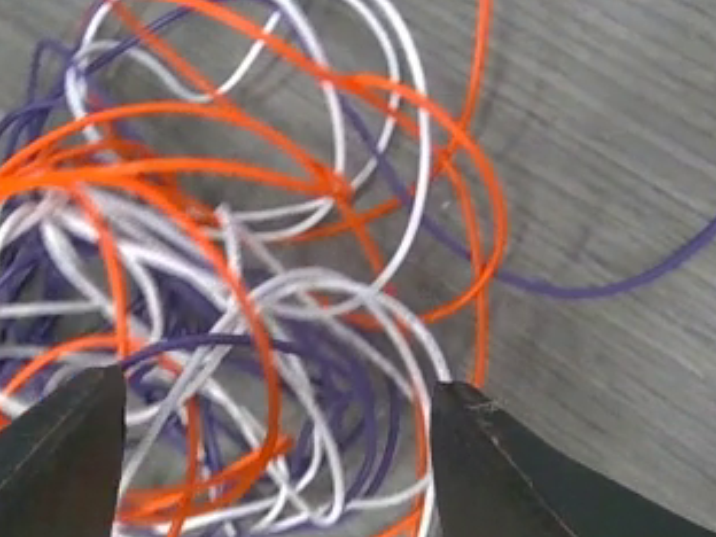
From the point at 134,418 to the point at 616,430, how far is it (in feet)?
0.342

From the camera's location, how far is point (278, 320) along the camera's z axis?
0.634ft

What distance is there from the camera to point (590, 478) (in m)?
0.101

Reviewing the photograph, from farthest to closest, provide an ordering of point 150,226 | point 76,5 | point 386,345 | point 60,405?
point 76,5 → point 386,345 → point 150,226 → point 60,405

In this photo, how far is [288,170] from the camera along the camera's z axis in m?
0.209

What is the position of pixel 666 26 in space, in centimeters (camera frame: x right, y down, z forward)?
(6.1, -4.8, 18.4)

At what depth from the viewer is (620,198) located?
188 mm

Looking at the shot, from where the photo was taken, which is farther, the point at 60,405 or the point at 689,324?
the point at 689,324

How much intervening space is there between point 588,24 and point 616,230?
0.043 metres

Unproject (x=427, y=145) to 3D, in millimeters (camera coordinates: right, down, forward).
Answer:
(14, -26, 191)

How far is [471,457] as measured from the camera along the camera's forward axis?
4.69 inches

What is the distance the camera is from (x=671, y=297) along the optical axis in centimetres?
18.5

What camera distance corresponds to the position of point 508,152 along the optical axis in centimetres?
19.4

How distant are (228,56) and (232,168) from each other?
0.111 feet

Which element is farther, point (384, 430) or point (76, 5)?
point (76, 5)

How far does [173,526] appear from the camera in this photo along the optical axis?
0.198m

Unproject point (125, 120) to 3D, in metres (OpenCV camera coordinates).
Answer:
(-0.058, -0.037, 0.222)

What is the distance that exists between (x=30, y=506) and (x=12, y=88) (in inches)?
6.47

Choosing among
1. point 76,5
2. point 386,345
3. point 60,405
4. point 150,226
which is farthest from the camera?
point 76,5

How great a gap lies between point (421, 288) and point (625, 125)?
5.4 cm

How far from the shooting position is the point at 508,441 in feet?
0.368

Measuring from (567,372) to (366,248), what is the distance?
0.166ft
